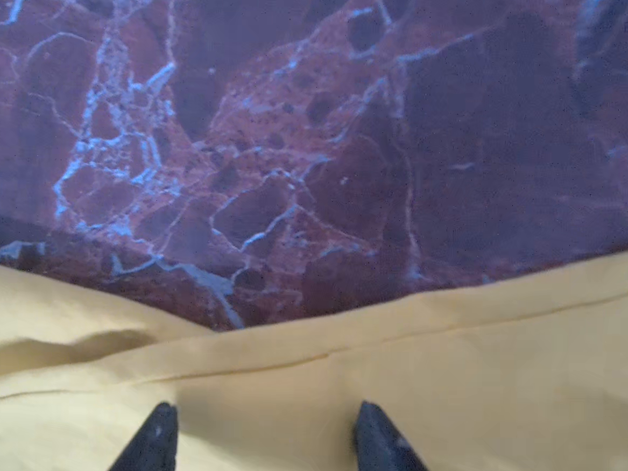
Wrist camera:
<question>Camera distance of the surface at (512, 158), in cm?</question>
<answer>About 11.7 cm from the camera.</answer>
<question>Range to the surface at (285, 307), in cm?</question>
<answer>Depth: 12.3 cm.</answer>
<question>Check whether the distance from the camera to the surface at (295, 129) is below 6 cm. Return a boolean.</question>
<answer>False</answer>
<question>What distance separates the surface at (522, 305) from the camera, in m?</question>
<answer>It's roughly 0.118 m from the lens.</answer>
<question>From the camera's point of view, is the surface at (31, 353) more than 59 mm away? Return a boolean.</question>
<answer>True</answer>
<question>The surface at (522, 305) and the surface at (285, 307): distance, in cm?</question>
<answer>Approximately 7.0 cm.</answer>
